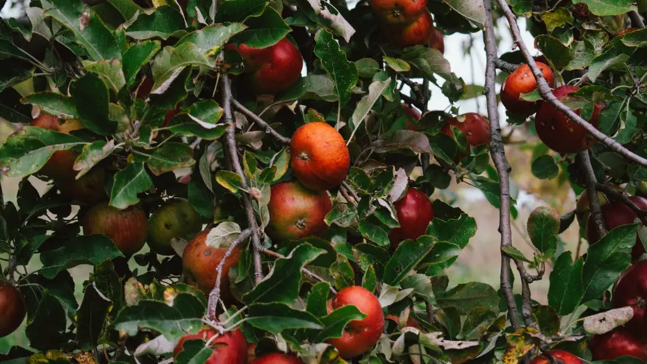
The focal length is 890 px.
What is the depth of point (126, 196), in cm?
88.6
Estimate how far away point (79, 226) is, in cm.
114.6
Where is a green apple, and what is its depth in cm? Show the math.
Pixel: (172, 225)
Edge pixels: (150, 246), (193, 206)
Apparent size = √((193 − 150)² + (246 − 206)²) = 59 px
Real size ≈ 7.5 cm
Depth = focal length × real size / apparent size = 890 × 7.5 / 59 = 113.1 cm
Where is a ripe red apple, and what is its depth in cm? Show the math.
Pixel: (220, 345)
Edge pixels: (179, 341), (246, 349)
Apparent size = √((246 − 179)² + (349 − 341)²) = 67 px
Real size ≈ 6.5 cm
Depth = focal length × real size / apparent size = 890 × 6.5 / 67 = 86.3 cm
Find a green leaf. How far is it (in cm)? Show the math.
Pixel: (163, 316)
Edge pixels: (114, 321), (204, 313)
Apparent size = √((204 − 114)² + (321 − 313)²) = 90 px
Real size ≈ 8.3 cm
Depth = focal length × real size / apparent size = 890 × 8.3 / 90 = 82.1 cm
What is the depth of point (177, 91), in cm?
91.5
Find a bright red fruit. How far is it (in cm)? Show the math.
Pixel: (357, 328)
Edge pixels: (355, 356), (360, 287)
Apparent size = √((360 − 355)² + (356 − 287)²) = 69 px
Real size ≈ 6.9 cm
Depth = focal length × real size / apparent size = 890 × 6.9 / 69 = 89.0 cm
